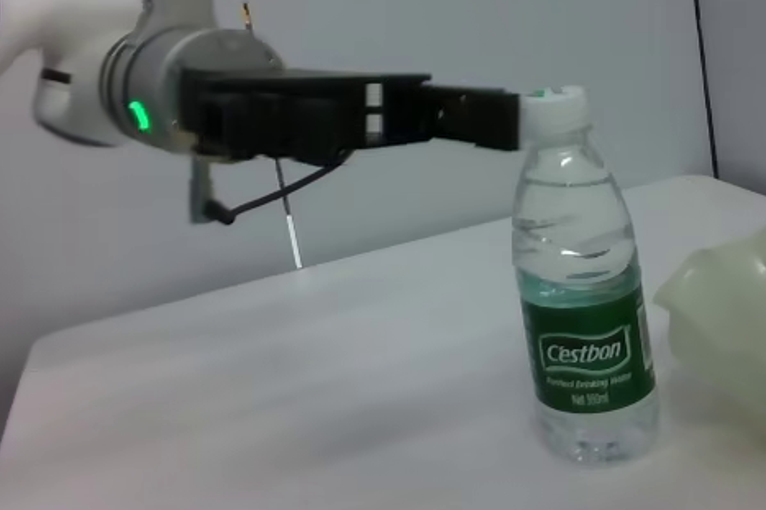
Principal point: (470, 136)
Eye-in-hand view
What is the camera-relative position of the upright bottle, in cm, with the axes x right, y down, z forward?
=> (5.4, 7.6, 45.6)
